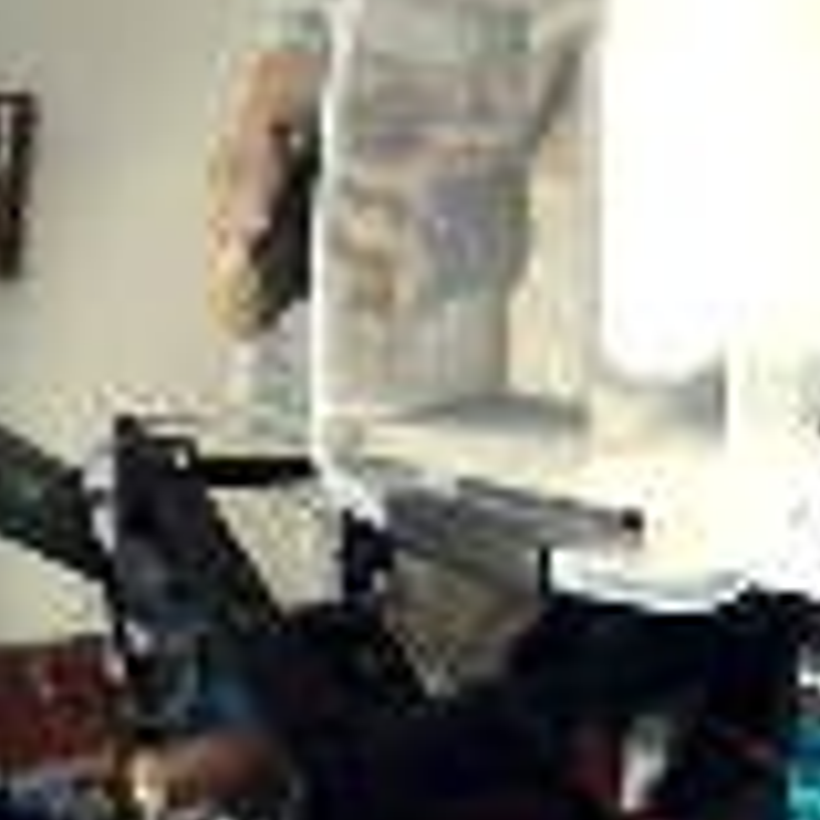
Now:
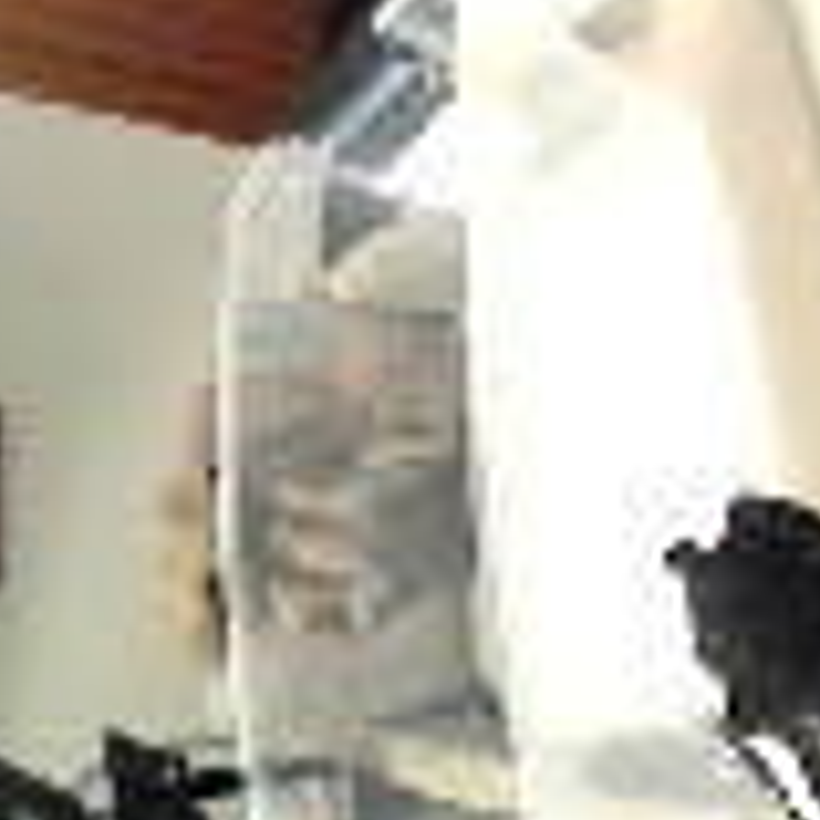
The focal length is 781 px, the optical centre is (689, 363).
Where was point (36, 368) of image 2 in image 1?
[82, 53]
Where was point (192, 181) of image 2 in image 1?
out of view
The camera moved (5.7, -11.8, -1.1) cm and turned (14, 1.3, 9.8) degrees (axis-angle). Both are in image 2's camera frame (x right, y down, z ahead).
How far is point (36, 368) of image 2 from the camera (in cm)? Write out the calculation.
Same point in image 1: (82, 53)
Lens distortion: too large to triangulate
Estimated depth ~ 197.2 cm
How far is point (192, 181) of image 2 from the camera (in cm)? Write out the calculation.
Same point in image 1: out of view, so can't triangulate
Estimated depth ~ 247.0 cm
